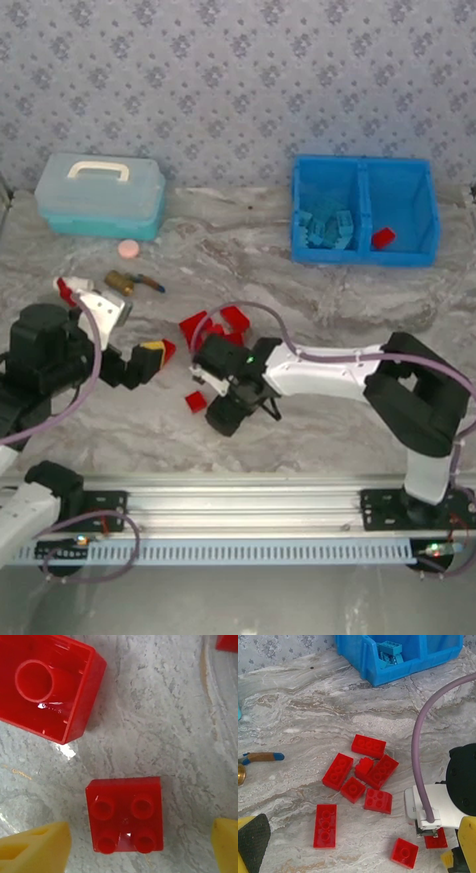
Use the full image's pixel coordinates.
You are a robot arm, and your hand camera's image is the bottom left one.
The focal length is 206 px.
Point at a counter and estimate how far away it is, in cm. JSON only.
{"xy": [222, 757], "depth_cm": 8.9}
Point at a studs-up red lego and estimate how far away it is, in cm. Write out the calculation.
Pixel: (124, 815)
Endpoints: (88, 817), (161, 814)
Span in the image = sqrt((161 - 88)^2 + (817 - 814)^2) = 73 px
Real span ≈ 3.1 cm
Depth = focal length * real span / span in the image = 206 * 3.1 / 73 = 8.7 cm
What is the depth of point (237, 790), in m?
0.092
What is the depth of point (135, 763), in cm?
9.1
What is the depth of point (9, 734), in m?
0.092
